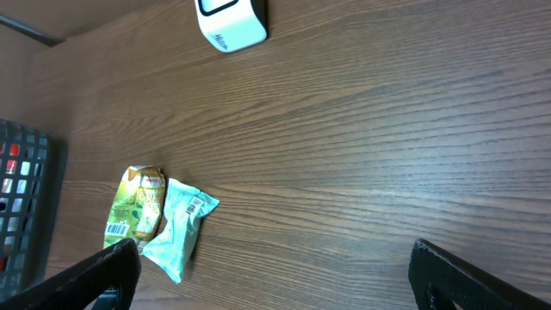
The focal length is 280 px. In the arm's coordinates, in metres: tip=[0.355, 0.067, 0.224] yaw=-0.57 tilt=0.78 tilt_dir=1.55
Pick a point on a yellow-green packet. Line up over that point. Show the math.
Yellow-green packet: at (136, 207)
Where the gripper would land: (373, 227)
Gap right in the image ≈ -0.333 m
Gap up in the image ≈ 0.022 m
Image right, in the arm's axes = (cos(yaw), sin(yaw)) = (cos(-0.57), sin(-0.57)) = (0.842, -0.540)
Image up, in the arm's axes = (-sin(yaw), cos(yaw)) = (0.540, 0.842)
Move = gap right * image right + gap up * image up = -0.333 * (0.842, -0.540) + 0.022 * (0.540, 0.842) = (-0.269, 0.198) m
New position = tip + move = (0.355, 0.067) + (-0.269, 0.198) = (0.086, 0.265) m
Distance to move = sqrt((-0.269)^2 + 0.198^2) = 0.334 m
Lined up before the move (within 0.02 m)? 0.334 >= 0.02, so no
